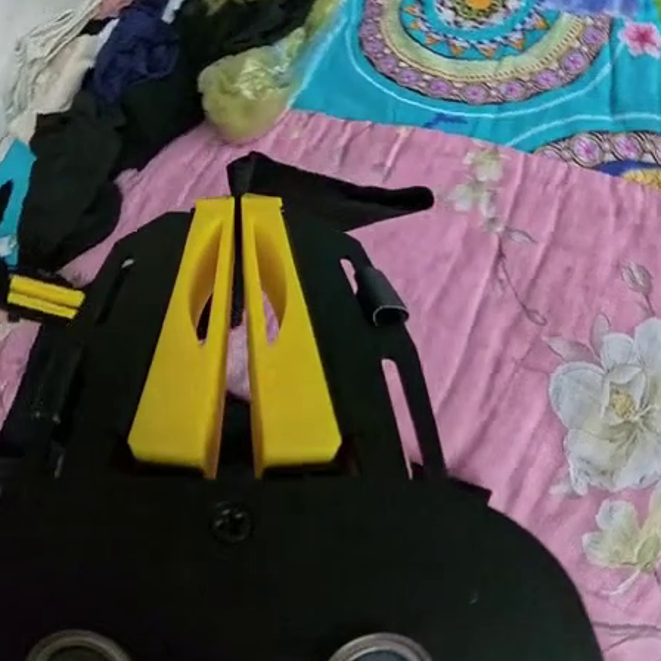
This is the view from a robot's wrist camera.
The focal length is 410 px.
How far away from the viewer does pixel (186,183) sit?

62 centimeters.

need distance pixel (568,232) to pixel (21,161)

145 centimeters.

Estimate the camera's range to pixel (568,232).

38 centimeters.

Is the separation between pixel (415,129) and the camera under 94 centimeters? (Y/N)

Y.

